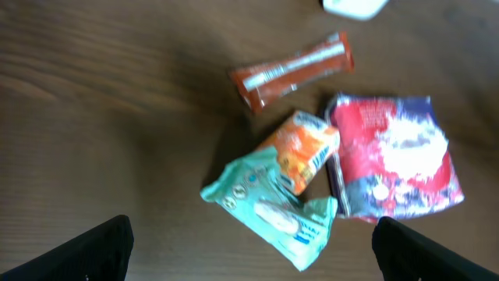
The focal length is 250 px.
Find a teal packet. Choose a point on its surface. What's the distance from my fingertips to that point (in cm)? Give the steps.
Where the fingertips would meet: pixel (249, 230), depth ≈ 9.5 cm
Teal packet: pixel (291, 222), depth ≈ 20.7 cm
Ahead = object depth - fingertip depth = 20.7 - 9.5 = 11.2 cm
Right of the fingertips ≈ 3.4 cm
Down from the fingertips ≈ 3.3 cm
Distance = sqrt(ahead^2 + right^2 + down^2) = sqrt(11.2^2 + 3.4^2 + 3.3^2) = 12.2 cm
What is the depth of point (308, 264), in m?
0.230
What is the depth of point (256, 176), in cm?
20.6
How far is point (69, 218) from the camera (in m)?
0.198
